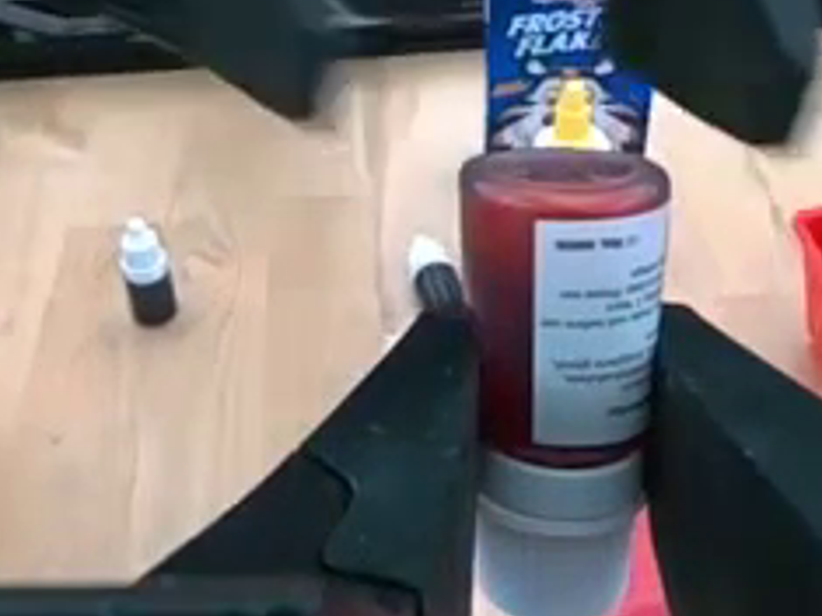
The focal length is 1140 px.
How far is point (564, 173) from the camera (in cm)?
9.8
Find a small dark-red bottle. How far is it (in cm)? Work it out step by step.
Pixel: (561, 208)
Opposite edges: (470, 309), (659, 309)
Apparent span = 659 - 470 = 189 px
Actual span ≈ 1.6 cm
Distance = focal length · actual span / apparent span = 1140 · 1.6 / 189 = 9.7 cm
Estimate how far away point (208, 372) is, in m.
0.449
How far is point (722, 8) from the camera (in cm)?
12.9
